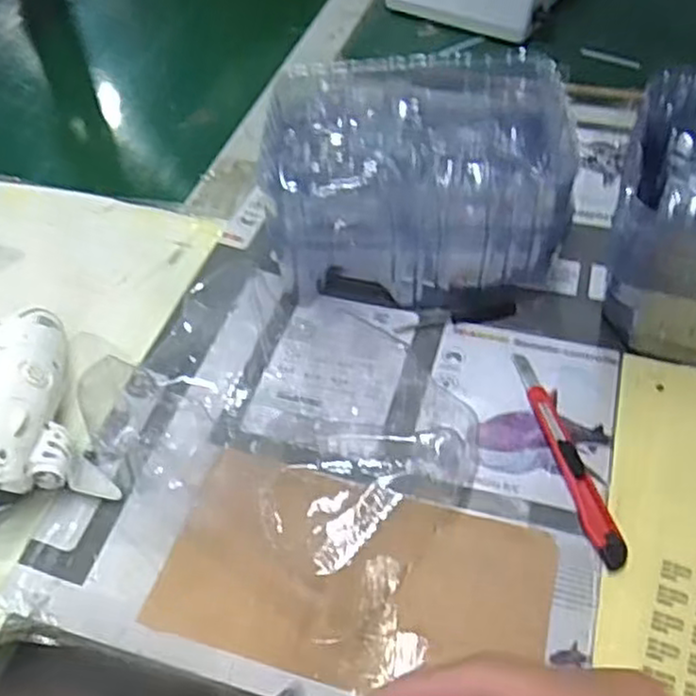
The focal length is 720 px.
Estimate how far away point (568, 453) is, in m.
0.435
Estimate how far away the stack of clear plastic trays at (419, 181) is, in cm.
53.7
